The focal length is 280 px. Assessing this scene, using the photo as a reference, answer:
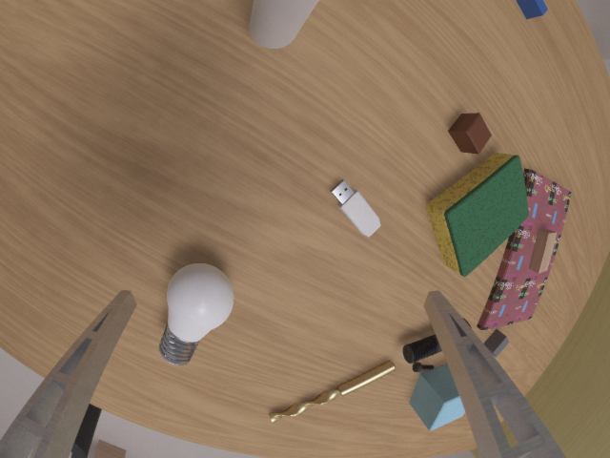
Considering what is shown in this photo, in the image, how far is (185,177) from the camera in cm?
16.8

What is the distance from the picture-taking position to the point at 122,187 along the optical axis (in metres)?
0.158

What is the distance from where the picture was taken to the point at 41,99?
0.401 feet

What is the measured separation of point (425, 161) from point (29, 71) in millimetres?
317

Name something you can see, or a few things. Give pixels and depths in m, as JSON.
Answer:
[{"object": "bolt", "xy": [424, 366], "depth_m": 0.270}, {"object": "sponge", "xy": [479, 212], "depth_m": 0.198}, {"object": "cube", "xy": [470, 133], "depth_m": 0.184}, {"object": "bulb", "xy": [193, 309], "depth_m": 0.148}, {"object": "plug", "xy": [355, 208], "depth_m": 0.194}, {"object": "block", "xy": [437, 398], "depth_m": 0.247}]

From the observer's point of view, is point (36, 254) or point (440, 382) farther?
point (440, 382)

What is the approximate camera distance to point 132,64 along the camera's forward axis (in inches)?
5.41

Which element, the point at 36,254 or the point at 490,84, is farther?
the point at 490,84

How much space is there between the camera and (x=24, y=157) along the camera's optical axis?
12.9 cm

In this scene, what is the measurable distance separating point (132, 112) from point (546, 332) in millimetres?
677

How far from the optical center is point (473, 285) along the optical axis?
0.865 ft

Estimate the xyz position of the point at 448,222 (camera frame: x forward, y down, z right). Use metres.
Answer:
(0.194, -0.005, 0.108)

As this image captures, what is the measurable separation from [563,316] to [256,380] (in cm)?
60.2

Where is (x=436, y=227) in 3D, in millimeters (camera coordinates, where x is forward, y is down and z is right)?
(217, -1, 108)

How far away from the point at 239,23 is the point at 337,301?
217 mm

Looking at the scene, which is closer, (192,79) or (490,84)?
(192,79)

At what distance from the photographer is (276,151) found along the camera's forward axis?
7.02 inches

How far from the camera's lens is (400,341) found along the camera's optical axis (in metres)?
0.256
